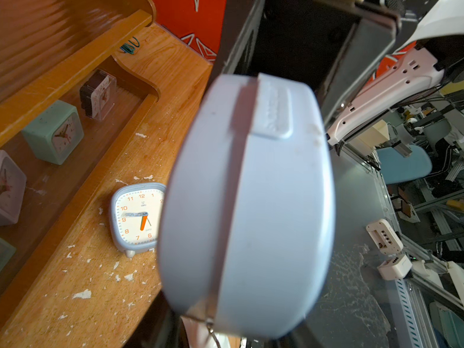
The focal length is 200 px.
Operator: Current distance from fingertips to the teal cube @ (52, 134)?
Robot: about 0.272 metres
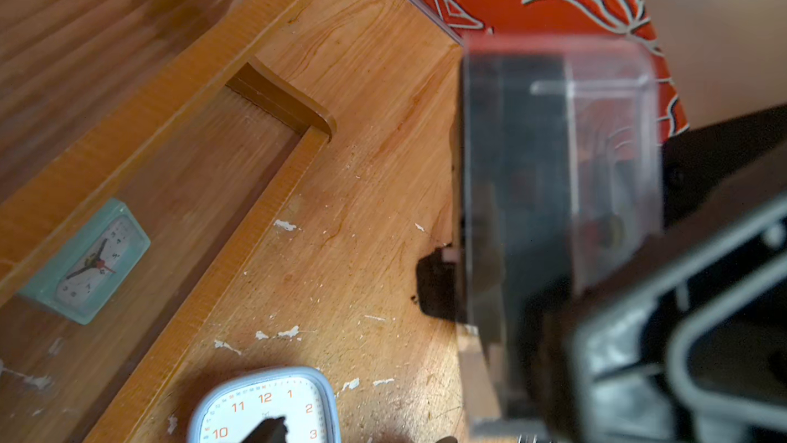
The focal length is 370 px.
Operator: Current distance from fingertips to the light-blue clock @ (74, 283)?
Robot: about 0.218 metres
